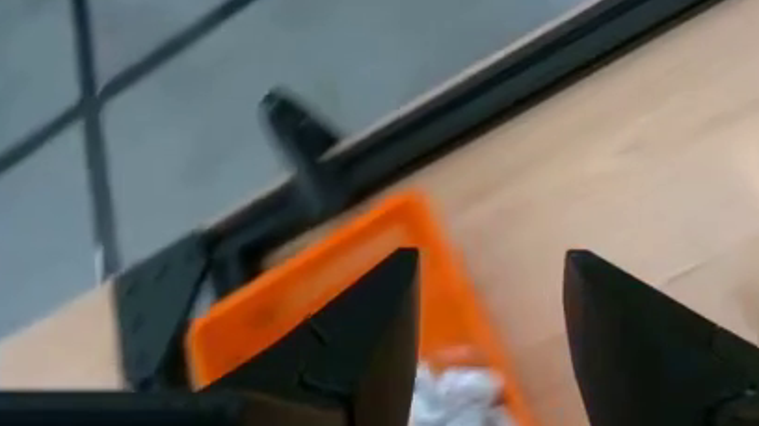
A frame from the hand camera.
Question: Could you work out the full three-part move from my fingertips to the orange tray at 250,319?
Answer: left 3.5 in, down 3.3 in, forward 4.7 in

